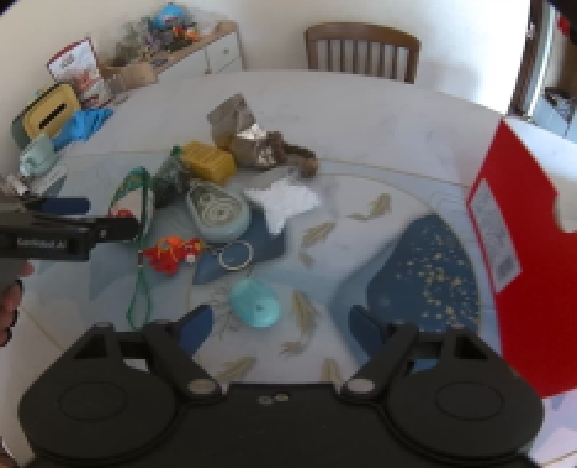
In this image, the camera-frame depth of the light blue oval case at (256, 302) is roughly 18.0 cm.
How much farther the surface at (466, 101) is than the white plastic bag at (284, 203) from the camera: 14.4 cm.
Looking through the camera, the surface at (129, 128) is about 42.4 cm away.
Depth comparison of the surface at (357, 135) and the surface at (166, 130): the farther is the surface at (166, 130).
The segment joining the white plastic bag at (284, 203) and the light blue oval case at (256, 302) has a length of 9.3 cm.
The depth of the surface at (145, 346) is 7.8 cm.
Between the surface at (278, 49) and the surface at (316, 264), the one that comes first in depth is the surface at (316, 264).
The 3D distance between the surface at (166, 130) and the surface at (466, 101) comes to 55.7 cm.
